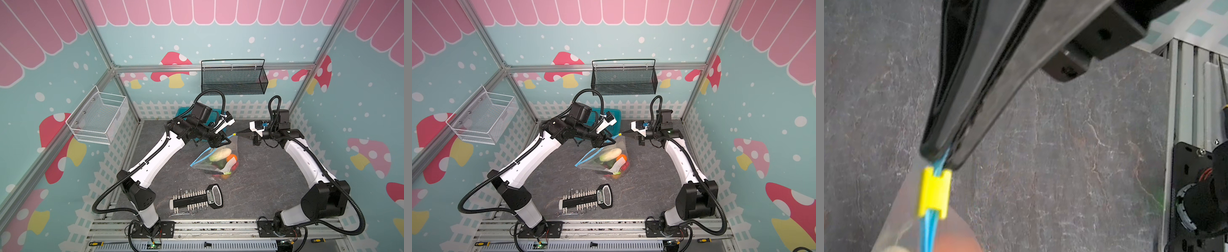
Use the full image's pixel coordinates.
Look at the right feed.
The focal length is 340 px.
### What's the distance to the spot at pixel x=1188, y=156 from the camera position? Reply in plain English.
Approximately 56.8 cm.

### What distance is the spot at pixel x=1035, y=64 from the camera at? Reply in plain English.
It's roughly 11.0 cm from the lens.

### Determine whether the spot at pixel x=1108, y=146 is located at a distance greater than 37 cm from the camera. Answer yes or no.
Yes.

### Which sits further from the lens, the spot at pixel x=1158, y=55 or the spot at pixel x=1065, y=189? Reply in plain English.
The spot at pixel x=1158, y=55 is further away.

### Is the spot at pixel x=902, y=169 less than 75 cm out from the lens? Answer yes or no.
Yes.

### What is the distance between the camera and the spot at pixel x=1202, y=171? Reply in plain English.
It's about 55.7 cm away.

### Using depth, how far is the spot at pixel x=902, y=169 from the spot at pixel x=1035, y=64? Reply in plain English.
They're about 37.3 cm apart.

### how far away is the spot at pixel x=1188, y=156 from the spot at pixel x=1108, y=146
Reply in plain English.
It's about 12.1 cm.

